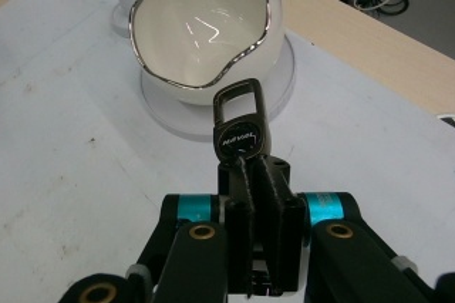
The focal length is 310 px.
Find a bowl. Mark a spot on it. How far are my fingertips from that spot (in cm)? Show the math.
Where the fingertips would meet: pixel (243, 188), depth: about 11.2 cm
Bowl: pixel (206, 41), depth: about 32.3 cm
Ahead = object depth - fingertip depth = 32.3 - 11.2 = 21.1 cm
Right of the fingertips: about -2.1 cm
Down from the fingertips: about -14.1 cm
Straight-line distance = sqrt(ahead^2 + right^2 + down^2) = sqrt(21.1^2 + (-2.1)^2 + (-14.1)^2) = 25.5 cm
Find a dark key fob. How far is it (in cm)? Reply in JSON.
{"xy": [241, 134], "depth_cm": 12.9}
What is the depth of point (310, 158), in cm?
28.5
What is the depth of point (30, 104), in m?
0.366
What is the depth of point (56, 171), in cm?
32.1
